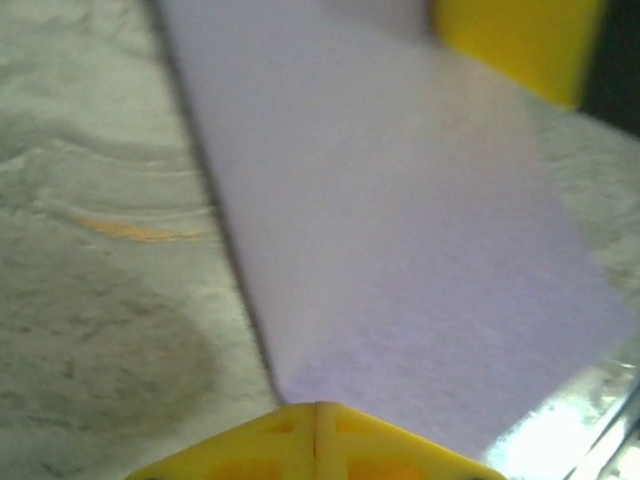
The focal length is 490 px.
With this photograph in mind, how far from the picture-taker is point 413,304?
13.5 cm

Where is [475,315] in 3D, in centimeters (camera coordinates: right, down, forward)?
(5.0, 2.4, 15.7)

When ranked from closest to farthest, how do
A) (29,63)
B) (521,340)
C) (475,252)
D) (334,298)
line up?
(29,63), (334,298), (475,252), (521,340)

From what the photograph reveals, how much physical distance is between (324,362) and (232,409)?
0.084 ft

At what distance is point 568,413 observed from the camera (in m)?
0.227

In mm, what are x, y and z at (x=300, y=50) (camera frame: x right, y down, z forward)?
(-4, -37, 96)

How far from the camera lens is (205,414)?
9.8 cm

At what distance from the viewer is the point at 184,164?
0.279 feet

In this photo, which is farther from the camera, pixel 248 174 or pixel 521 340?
pixel 521 340

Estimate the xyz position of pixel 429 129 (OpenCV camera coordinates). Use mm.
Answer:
(28, -28, 125)

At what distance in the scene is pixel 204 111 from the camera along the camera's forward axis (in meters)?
0.086

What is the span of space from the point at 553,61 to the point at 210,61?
65 mm

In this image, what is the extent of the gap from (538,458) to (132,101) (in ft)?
0.733

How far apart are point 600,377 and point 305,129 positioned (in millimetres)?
225

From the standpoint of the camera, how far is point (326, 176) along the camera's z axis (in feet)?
0.349

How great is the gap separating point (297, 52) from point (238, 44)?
1.3cm

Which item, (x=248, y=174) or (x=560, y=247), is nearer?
(x=248, y=174)

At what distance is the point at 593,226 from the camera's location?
20.2cm

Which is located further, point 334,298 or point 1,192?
point 334,298

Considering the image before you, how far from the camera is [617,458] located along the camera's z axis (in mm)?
294

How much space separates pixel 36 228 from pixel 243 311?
0.138 ft

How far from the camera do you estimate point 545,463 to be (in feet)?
0.727

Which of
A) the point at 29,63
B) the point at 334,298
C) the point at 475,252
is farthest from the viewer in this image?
the point at 475,252
